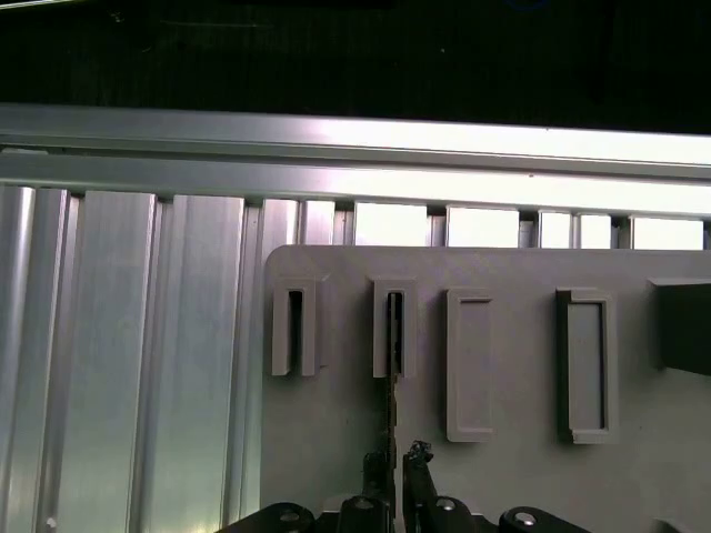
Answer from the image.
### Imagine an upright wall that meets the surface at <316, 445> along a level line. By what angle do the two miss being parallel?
89°

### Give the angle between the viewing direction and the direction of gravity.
3°

